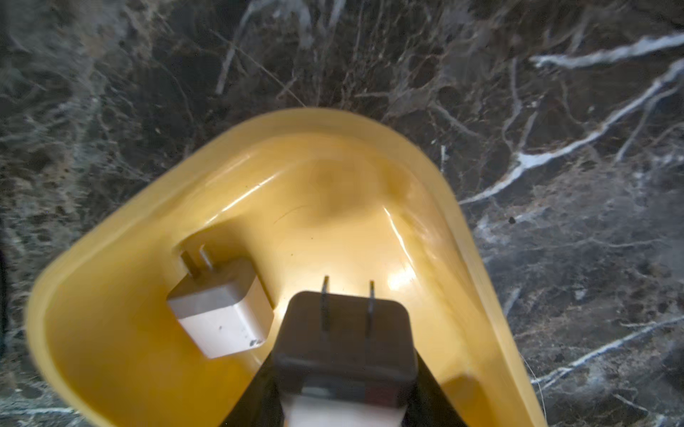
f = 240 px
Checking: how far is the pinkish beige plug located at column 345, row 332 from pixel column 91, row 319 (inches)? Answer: 4.3
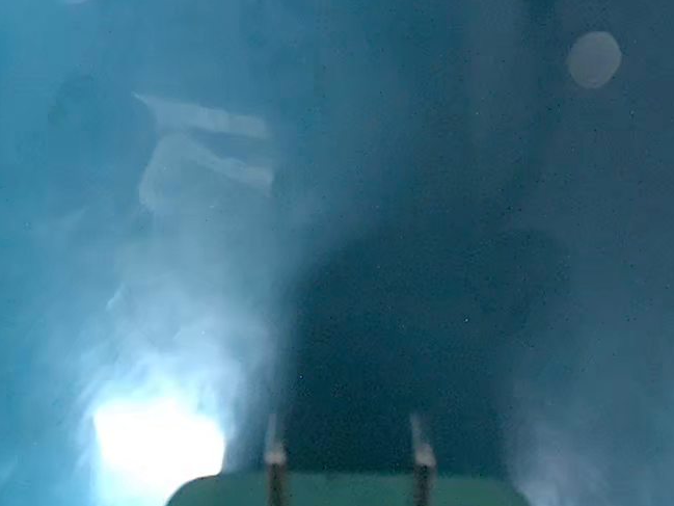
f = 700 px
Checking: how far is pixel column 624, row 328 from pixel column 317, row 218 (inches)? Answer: 1.7
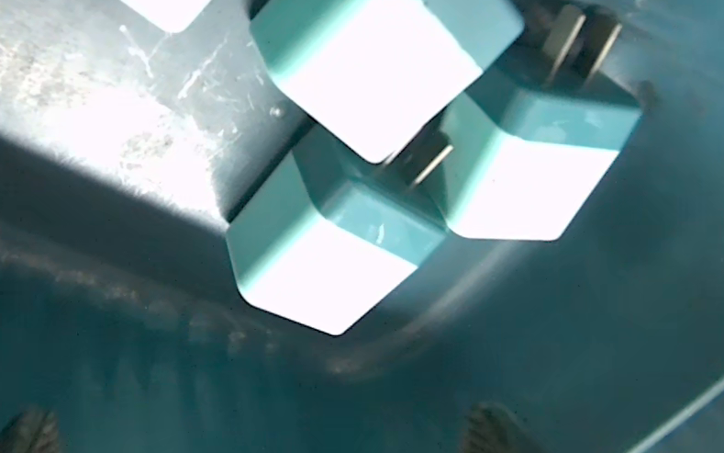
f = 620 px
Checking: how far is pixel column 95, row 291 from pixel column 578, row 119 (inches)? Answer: 5.2
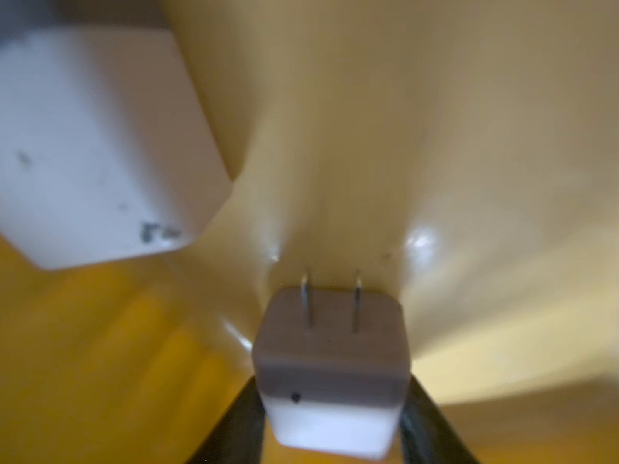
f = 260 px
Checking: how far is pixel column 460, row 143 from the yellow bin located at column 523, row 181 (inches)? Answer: 0.7
